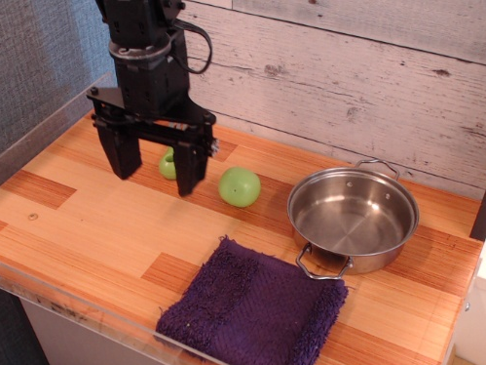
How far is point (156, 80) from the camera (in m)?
0.386
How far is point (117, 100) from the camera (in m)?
0.418
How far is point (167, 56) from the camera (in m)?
0.389
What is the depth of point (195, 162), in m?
0.413
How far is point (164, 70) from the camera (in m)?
0.391
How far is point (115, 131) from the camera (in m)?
0.428
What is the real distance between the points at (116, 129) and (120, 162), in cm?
2.8
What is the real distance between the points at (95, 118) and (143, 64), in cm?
8.0
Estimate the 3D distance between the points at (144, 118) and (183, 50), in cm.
5.4
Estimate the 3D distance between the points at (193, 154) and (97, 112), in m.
0.086
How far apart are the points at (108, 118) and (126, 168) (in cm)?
4.5
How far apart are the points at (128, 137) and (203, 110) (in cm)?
7.7
